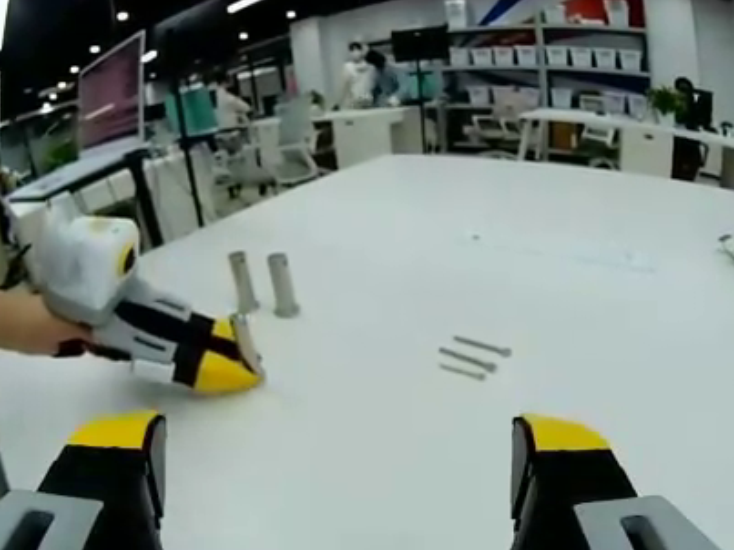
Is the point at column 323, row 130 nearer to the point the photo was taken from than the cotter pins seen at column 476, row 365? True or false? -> False.
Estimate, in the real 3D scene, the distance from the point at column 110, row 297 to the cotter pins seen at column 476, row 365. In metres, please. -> About 0.281 m.
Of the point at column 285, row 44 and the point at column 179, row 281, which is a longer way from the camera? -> The point at column 285, row 44.
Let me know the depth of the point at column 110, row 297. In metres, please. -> About 0.225 m.
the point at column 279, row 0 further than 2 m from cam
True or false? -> True.
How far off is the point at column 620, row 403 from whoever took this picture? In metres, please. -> About 0.232 m.
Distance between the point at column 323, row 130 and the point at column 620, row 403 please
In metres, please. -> About 3.916 m.
